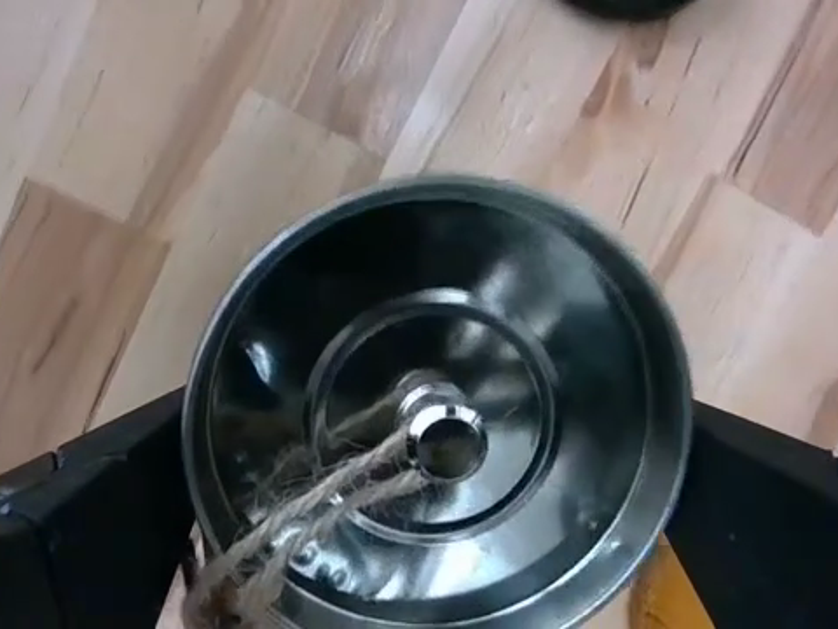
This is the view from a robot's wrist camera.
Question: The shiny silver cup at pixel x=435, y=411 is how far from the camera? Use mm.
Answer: About 81 millimeters.

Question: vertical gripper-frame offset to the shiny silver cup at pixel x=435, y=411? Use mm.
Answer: 15 millimeters up.

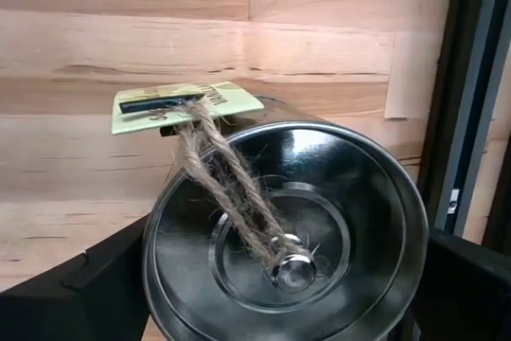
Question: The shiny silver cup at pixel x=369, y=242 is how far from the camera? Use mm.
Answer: About 87 millimeters.

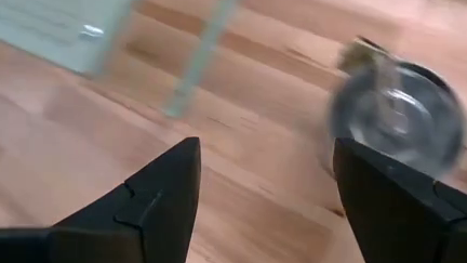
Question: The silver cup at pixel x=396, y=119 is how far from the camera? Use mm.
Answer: About 207 millimeters.

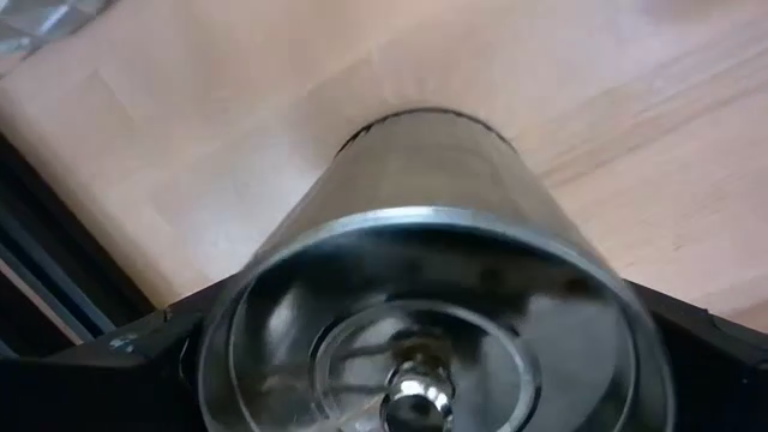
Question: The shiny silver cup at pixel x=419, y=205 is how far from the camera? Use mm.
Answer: About 55 millimeters.

